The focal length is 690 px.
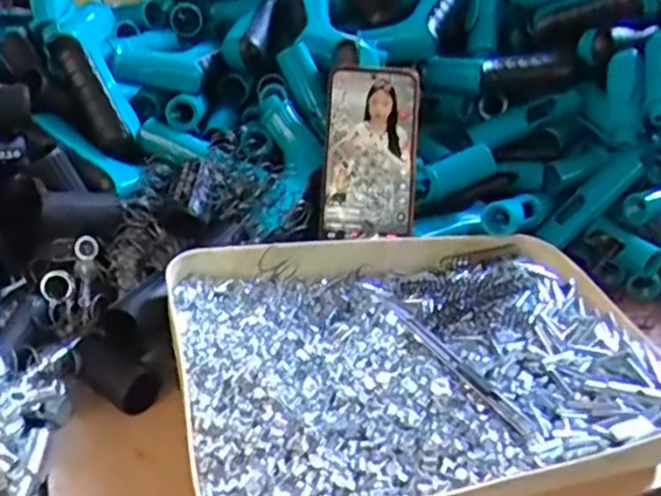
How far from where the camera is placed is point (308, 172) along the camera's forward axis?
58.2cm

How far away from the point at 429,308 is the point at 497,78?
11.08 inches

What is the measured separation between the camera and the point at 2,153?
1.794 feet

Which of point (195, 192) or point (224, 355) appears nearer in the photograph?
point (224, 355)

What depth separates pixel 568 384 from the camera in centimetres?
45.7

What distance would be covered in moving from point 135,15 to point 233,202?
1.039 ft

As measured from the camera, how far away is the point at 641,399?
0.443 meters

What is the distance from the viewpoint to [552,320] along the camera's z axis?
0.514m

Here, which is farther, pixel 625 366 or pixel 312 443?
pixel 625 366

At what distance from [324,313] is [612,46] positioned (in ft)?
1.476

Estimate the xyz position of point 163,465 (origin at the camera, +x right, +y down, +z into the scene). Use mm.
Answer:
(-101, 133, 420)

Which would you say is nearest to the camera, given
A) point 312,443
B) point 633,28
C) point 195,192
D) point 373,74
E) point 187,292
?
point 312,443

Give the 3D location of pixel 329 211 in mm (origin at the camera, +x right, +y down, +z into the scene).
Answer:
(-1, -31, 589)

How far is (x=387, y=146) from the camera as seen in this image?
1.968 ft

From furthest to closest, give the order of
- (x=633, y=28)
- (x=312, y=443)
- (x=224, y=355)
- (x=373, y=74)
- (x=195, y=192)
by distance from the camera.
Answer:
(x=633, y=28)
(x=373, y=74)
(x=195, y=192)
(x=224, y=355)
(x=312, y=443)

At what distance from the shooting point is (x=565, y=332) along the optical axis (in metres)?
0.498

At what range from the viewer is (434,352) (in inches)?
18.16

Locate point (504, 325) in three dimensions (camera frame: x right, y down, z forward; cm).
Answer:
(12.7, 5.7, 50.6)

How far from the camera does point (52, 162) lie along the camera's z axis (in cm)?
54.6

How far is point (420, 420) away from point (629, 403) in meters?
0.141

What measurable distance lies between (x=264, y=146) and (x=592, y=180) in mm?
305

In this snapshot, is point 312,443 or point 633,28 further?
point 633,28

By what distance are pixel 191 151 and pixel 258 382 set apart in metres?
0.255
